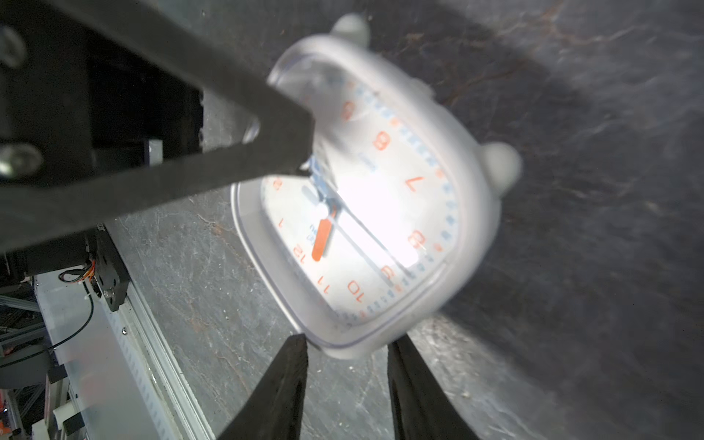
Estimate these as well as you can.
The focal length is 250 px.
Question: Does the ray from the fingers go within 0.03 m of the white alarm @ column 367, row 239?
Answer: no

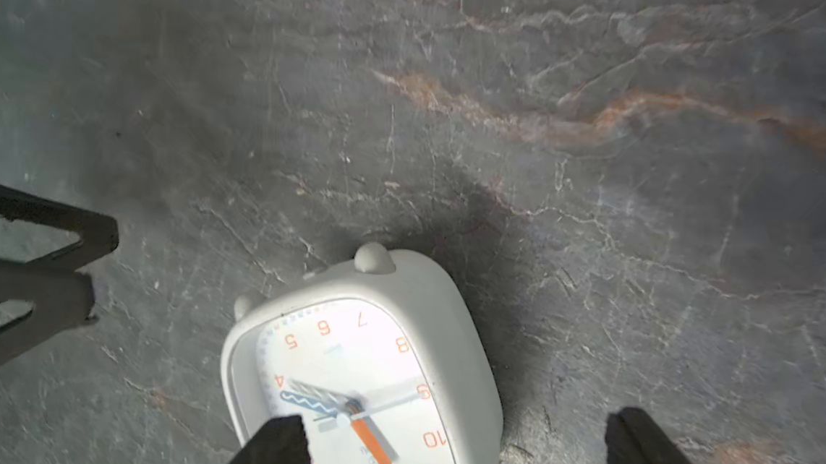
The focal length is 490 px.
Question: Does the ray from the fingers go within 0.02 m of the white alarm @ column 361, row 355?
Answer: no

